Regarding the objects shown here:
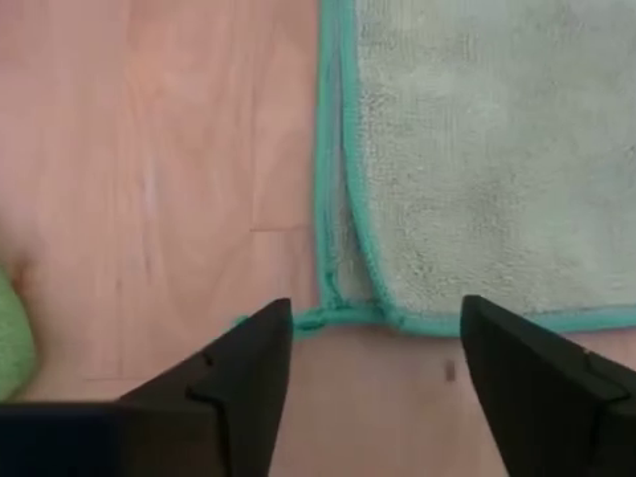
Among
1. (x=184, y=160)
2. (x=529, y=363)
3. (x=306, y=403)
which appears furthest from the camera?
(x=184, y=160)

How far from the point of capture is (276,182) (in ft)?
0.456

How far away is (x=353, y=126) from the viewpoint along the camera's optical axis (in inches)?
5.70

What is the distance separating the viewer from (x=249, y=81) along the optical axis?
0.496ft

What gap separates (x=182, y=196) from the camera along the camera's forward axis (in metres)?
0.137

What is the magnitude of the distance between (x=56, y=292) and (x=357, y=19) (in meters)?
0.137

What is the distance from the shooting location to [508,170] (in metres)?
0.142

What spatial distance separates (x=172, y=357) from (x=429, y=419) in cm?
7.4

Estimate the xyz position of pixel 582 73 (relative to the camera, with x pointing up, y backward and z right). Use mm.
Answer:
(60, -153, 97)

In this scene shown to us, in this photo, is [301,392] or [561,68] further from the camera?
[561,68]

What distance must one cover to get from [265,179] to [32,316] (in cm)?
7.8

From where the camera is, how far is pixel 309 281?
12.9 cm

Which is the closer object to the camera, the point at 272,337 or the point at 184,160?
the point at 272,337

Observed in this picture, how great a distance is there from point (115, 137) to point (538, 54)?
6.07 inches

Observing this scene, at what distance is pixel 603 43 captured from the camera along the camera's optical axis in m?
0.152

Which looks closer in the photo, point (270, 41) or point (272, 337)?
point (272, 337)

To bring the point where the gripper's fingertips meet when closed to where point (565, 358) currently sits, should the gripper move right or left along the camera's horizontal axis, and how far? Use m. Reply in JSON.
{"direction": "right", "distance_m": 0.026}

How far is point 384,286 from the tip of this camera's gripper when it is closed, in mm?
21

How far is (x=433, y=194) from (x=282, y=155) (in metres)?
0.051

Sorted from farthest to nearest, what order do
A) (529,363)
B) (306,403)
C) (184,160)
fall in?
(184,160), (306,403), (529,363)

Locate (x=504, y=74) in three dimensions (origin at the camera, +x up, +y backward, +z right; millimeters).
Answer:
(60, -155, 68)

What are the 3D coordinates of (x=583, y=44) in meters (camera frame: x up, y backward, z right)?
(0.072, -0.154, 0.098)

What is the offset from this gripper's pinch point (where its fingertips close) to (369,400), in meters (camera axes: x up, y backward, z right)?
(-0.026, -0.010, -0.001)

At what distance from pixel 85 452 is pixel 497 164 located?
0.460 feet

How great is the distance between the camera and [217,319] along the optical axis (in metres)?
0.125

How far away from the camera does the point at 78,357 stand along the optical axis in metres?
0.121

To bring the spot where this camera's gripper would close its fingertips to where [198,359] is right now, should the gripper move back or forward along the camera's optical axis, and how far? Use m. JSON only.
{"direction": "back", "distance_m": 0.037}
